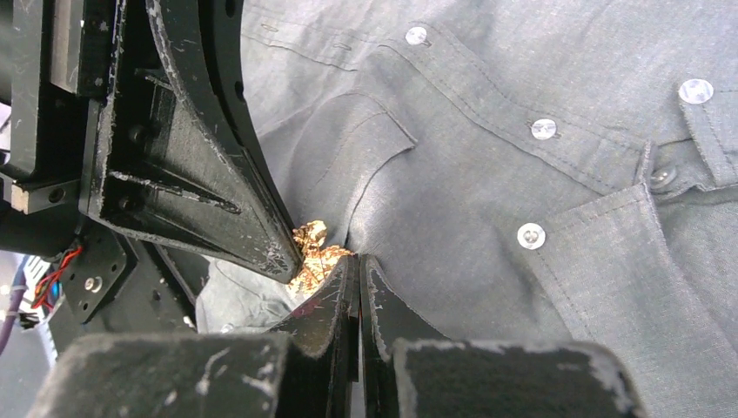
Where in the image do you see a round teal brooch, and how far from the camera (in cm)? I don't see any round teal brooch in this image.
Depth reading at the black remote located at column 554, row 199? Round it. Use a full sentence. The camera can't see the black remote from here.
Point to the shirt. column 522, row 157
